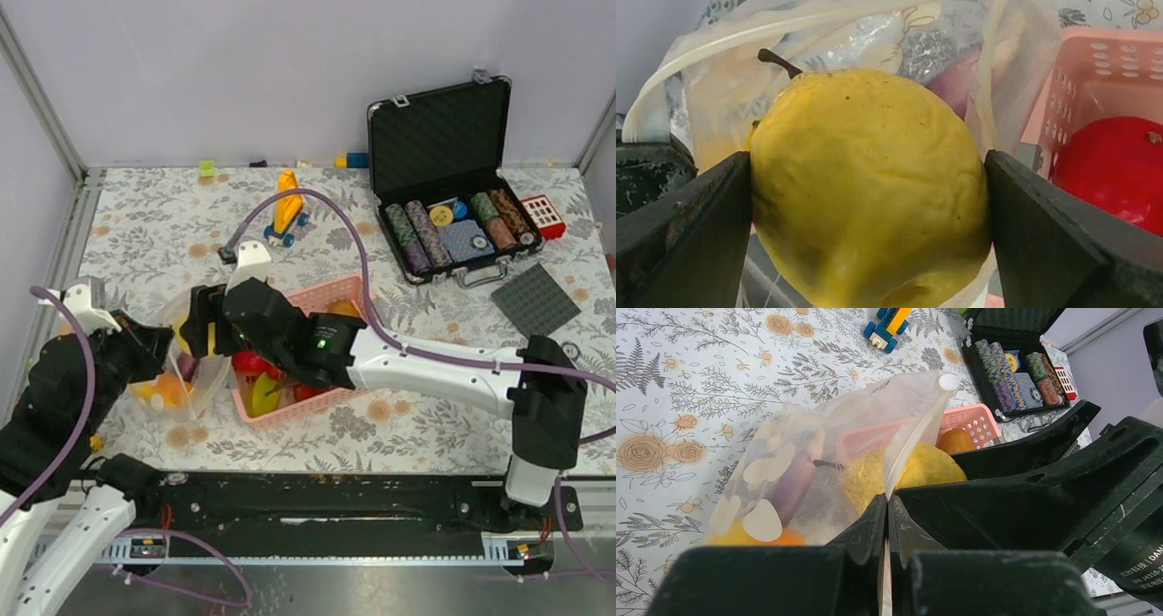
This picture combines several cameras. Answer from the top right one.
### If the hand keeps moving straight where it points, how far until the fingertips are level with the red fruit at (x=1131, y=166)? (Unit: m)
0.052m

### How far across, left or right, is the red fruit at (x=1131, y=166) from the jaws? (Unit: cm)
12.8cm right

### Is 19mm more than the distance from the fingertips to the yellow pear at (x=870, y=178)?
no

